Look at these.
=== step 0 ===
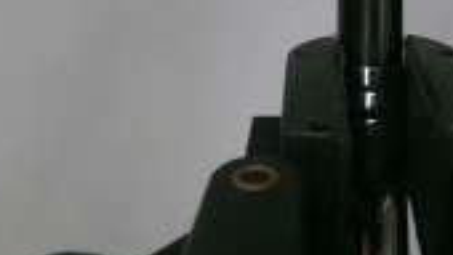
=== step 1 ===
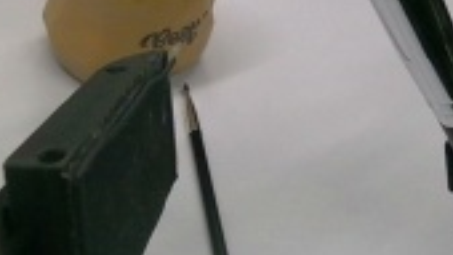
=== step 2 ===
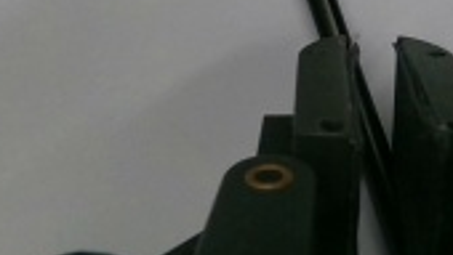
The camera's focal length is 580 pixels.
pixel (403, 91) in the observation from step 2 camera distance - 8.6 cm
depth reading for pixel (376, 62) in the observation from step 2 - 11.2 cm
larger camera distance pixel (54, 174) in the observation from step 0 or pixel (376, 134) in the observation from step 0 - pixel (54, 174) in the observation from step 0
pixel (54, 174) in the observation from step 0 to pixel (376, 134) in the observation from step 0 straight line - 15.8 cm
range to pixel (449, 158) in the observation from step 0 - 7.1 cm
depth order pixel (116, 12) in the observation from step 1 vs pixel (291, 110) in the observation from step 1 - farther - pixel (291, 110) in the observation from step 1
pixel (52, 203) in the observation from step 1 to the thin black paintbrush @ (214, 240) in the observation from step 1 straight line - 18.0 cm
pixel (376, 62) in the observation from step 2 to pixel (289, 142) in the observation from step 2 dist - 4.0 cm
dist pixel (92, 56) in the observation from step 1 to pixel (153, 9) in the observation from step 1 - 3.8 cm
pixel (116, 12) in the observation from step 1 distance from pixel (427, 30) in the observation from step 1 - 18.3 cm
